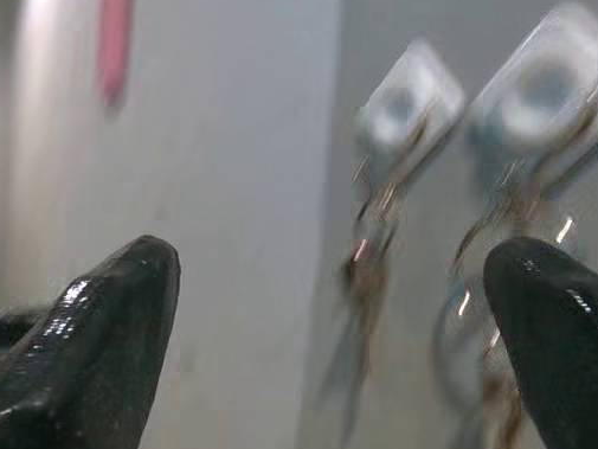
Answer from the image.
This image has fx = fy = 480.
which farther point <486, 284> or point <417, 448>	point <417, 448>
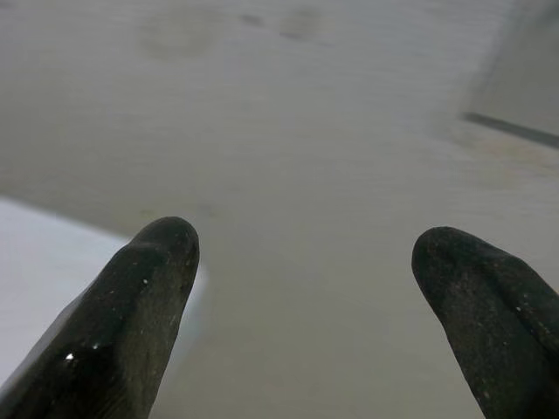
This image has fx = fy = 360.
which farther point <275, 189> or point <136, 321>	point <275, 189>
